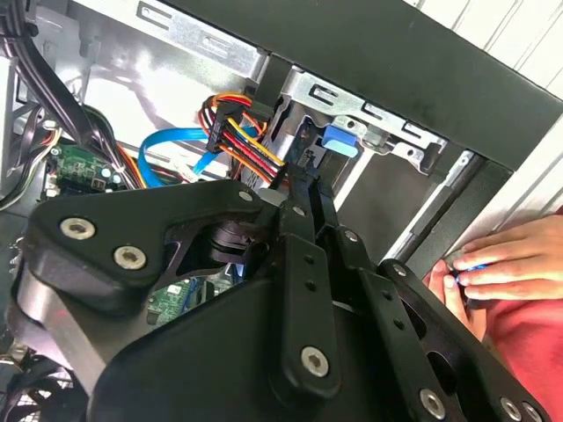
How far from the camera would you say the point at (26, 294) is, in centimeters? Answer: Approximately 6.9 centimeters.
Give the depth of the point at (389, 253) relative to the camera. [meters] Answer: Approximately 0.197 meters.
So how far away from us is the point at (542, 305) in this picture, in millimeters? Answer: Approximately 589 millimeters.
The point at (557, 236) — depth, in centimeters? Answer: Approximately 38.3 centimeters.
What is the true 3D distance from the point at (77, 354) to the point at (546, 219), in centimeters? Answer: Approximately 49.0 centimeters.
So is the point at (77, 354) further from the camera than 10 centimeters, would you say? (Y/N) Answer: N.
